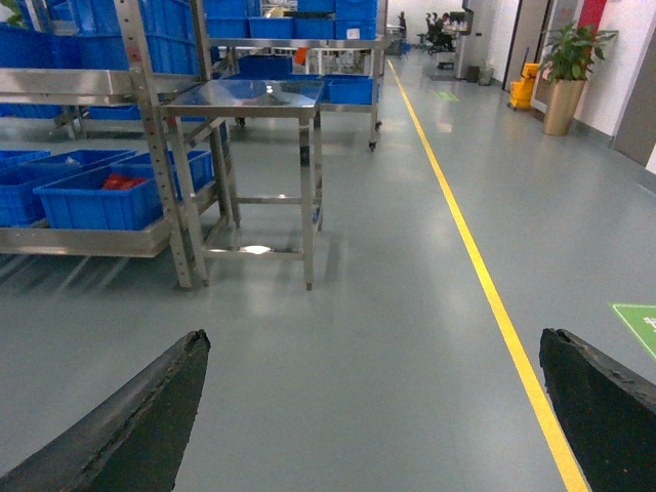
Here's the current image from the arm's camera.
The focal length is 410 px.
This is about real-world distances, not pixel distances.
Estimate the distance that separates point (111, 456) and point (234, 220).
2.33 meters.
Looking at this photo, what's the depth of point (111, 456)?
0.06 meters.
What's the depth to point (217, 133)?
2.04 meters.
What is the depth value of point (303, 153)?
1.50 meters.
